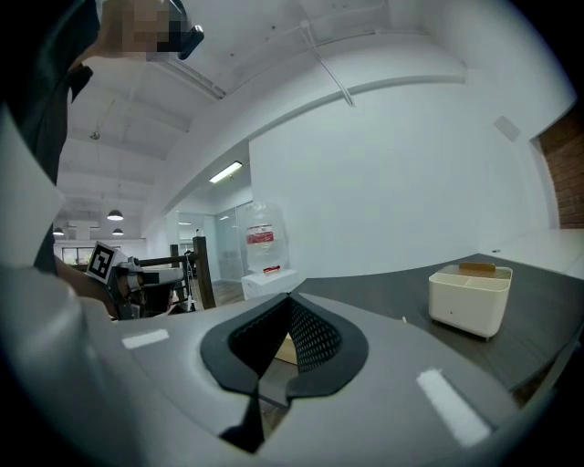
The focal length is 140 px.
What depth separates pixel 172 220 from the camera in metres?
3.177

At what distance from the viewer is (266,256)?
0.753 meters

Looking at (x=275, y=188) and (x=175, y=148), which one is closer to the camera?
(x=275, y=188)

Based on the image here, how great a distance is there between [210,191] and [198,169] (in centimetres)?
305.9

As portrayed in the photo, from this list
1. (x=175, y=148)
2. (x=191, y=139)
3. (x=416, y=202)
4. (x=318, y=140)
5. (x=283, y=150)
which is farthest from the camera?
(x=175, y=148)

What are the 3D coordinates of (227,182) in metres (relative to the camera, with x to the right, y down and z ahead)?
(-1.930, -1.352, 3.811)

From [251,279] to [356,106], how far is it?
1307mm

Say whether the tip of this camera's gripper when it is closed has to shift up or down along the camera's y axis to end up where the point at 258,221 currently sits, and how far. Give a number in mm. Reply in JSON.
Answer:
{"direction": "up", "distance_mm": 94}

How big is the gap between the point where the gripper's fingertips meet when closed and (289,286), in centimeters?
71.2

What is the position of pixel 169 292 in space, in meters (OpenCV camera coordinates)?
(-0.224, 0.116, 0.190)

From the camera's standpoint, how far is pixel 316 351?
0.069 m

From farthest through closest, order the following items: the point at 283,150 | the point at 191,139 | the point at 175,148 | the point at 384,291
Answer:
1. the point at 175,148
2. the point at 191,139
3. the point at 283,150
4. the point at 384,291

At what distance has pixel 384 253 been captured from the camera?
0.681m

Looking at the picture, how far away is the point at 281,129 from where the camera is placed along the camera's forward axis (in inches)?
39.10

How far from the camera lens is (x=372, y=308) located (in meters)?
0.394

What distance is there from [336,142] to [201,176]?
171.0 centimetres

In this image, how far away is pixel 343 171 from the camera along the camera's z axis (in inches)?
30.88

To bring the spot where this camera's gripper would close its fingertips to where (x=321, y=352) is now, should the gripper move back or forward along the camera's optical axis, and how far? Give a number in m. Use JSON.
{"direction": "back", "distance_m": 0.042}

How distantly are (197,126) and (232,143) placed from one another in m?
1.323

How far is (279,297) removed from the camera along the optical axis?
9.9cm

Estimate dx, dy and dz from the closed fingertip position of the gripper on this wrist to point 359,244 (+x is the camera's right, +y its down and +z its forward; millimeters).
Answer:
(385, 41, 642)

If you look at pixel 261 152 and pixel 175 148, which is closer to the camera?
pixel 261 152

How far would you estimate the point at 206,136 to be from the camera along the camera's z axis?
149.9cm

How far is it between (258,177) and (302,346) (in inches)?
46.14

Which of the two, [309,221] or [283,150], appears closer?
[309,221]

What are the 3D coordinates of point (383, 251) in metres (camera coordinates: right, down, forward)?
(0.500, 0.126, 0.683)

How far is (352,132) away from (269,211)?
28.63 inches
